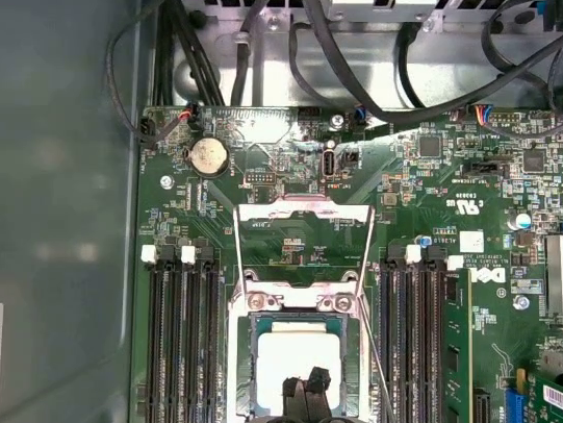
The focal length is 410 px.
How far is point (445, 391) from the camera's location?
211mm

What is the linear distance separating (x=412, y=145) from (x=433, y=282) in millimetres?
77

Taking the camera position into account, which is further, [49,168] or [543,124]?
[543,124]

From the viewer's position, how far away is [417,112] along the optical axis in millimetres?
225

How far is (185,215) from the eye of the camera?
0.230 metres

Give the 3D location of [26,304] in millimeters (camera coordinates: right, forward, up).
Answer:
(-85, 134, -31)

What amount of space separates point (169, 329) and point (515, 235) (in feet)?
0.646

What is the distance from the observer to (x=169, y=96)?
253mm

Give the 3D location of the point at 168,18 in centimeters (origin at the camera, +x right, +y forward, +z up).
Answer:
(-7.0, 25.6, 11.9)

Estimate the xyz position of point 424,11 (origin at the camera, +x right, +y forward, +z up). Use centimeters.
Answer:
(5.5, 16.1, 7.7)

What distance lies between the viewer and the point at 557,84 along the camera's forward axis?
0.240 m

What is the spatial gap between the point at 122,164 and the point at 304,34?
0.441 feet

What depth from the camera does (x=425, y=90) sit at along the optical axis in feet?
0.822

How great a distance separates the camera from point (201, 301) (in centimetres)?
22.3

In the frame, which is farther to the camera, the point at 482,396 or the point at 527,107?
the point at 527,107

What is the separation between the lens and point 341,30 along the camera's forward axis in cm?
25.6

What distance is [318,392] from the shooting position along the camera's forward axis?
0.468 ft

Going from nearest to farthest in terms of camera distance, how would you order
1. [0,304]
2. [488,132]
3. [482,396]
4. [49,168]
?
[0,304] → [49,168] → [482,396] → [488,132]

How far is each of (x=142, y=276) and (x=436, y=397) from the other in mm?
172

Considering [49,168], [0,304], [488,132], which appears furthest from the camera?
[488,132]

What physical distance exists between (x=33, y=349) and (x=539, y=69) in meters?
0.281

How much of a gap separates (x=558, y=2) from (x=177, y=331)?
0.242 meters

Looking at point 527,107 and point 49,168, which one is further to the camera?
point 527,107
